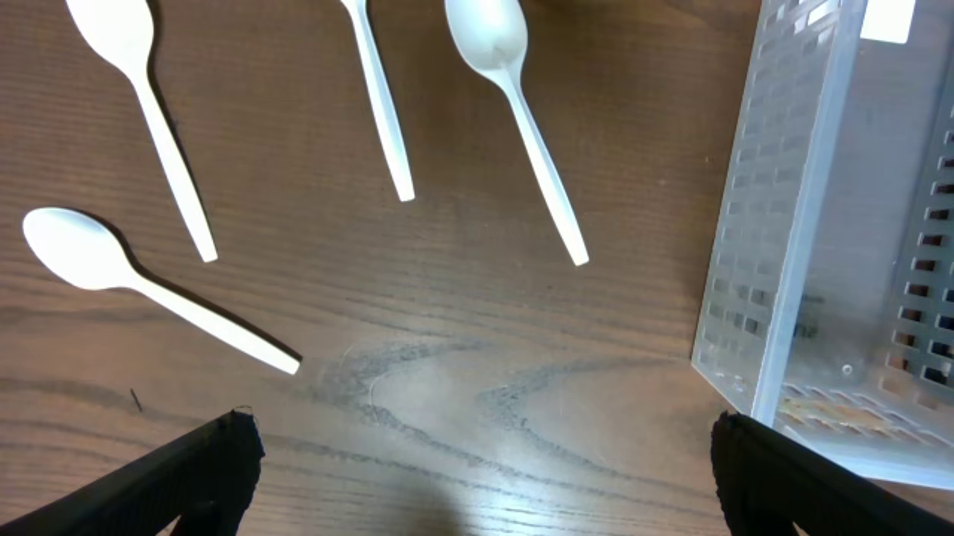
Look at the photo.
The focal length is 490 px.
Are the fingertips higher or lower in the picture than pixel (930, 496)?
higher

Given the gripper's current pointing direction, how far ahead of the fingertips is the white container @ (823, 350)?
6.1 in

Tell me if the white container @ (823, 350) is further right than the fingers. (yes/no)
yes

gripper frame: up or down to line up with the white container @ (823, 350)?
down

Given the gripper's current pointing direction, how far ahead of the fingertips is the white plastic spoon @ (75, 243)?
6.7 in

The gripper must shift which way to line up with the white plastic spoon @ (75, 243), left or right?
left

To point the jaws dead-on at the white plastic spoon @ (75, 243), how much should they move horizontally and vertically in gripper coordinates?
left by 8.8 in, down by 1.2 in

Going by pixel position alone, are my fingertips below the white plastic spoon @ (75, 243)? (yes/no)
yes

